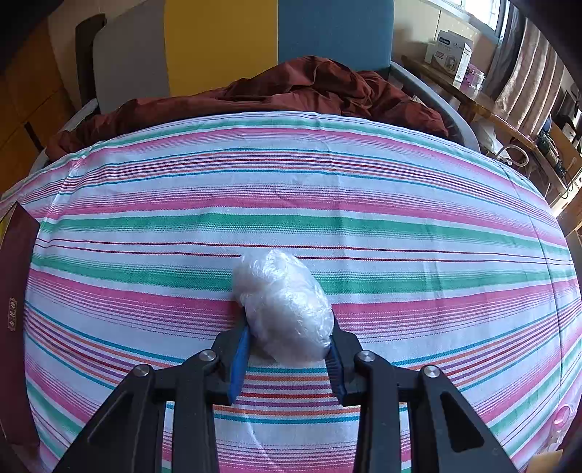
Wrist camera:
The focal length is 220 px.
**Find the depth of the spot at (x=148, y=169). I need it in inches. Digits only.**
7.4

**If I'm looking through this camera, how far away is the spot at (x=341, y=384), in inches? Digits only.**
2.8

**Measure the spot at (x=148, y=169) to the spot at (x=119, y=212), straight line. I need it in inches. Digits only.**
2.2

**Give me the direct distance from the spot at (x=355, y=156) to the spot at (x=265, y=254). I need it in inches. Digits only.**
5.8

**Find the distance between the spot at (x=321, y=270) and the camera. I need it in inches. Digits only.**
5.6

**Tell me the distance from the camera to the spot at (x=303, y=144). I need it in inches. Digits only.**
8.0

